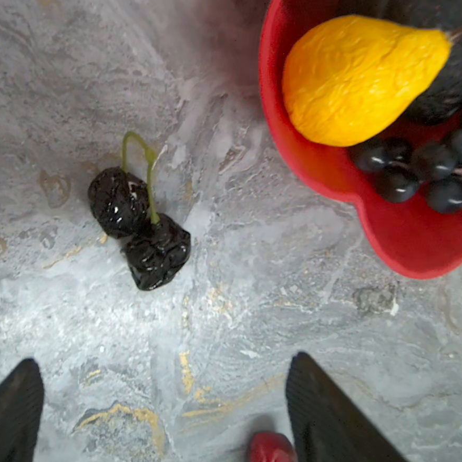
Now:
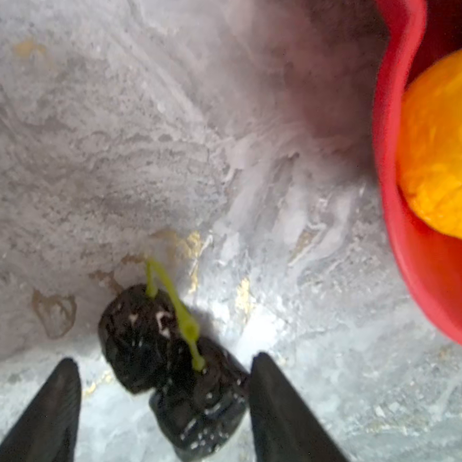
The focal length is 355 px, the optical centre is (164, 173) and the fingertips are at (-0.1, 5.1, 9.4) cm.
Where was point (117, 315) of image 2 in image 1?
[102, 179]
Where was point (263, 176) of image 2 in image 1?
[202, 107]
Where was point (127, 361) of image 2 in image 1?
[107, 210]
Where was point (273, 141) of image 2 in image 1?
[209, 83]
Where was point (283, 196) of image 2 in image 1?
[216, 123]
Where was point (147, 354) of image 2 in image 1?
[121, 211]
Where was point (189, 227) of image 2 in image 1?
[151, 137]
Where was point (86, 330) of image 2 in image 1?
[77, 204]
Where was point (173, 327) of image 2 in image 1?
[139, 193]
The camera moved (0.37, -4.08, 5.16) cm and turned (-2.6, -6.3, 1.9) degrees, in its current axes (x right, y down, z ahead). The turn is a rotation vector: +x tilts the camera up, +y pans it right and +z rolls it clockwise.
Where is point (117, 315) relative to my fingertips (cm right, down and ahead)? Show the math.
Match in image 1: (102, 179)
Lens distortion: small
Corrected for the turn = (102, 179) rotated by (2.6, 6.3, -1.9) degrees = (142, 164)
Disparity in y = 164 − 315 = -151 px
Pixels from centre = 164 − 173 = -9 px
Depth = (focal length × move down − pixels from centre × move ahead) / disparity = (355 × (-4.08) − (-9) × 5.16) / (-151) = (-1448.4 − (-46.44)) / (-151) = -1401.96 / (-151) = 9.3 cm
Right of the camera ≈ -1.2 cm
Down from the camera ≈ 3.5 cm
Offset = (right, down, depth) − fingertips = (-1.2, 3.5, 9.3) − (-0.1, 5.1, 9.4) = (-1.1, -1.6, -0.1) cm
Would closing now pinch that exact spot? maybe
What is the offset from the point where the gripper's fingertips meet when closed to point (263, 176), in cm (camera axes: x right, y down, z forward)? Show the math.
Match in image 1: (202, 107)
Lens distortion: small
Corrected for the turn = (202, 107) rotated by (2.6, 6.3, -1.9) degrees = (240, 87)
Disparity in y = 87 − 176 = -89 px
Pixels from centre = 87 − 173 = -86 px
Depth = (focal length × move down − pixels from centre × move ahead) / disparity = (355 × (-4.08) − (-86) × 5.16) / (-89) = (-1448.4 − (-443.76)) / (-89) = -1004.64 / (-89) = 11.3 cm
Right of the camera = (x − centre x) × depth / focal length = (263 − 164) × 11.3 / 355 = 3.2 cm
Down from the camera = (y − centre y) × depth / focal length = (176 − 173) × 11.3 / 355 = 0.1 cm
Offset = (right, down, depth) − fingertips = (3.2, 0.1, 11.3) − (-0.1, 5.1, 9.4) = (3.3, -5.0, 1.9) cm
Would closing now pinch that exact spot? no
